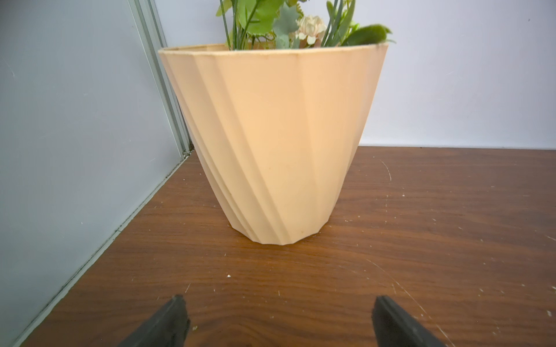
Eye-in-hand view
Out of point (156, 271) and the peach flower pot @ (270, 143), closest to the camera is the peach flower pot @ (270, 143).
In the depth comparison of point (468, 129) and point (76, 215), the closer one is point (76, 215).
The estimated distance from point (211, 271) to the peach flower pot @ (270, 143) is 6 in.
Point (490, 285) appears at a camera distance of 7 in.
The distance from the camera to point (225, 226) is 10 in.
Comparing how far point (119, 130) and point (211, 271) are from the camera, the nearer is point (211, 271).
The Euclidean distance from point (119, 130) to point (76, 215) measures 6 in.
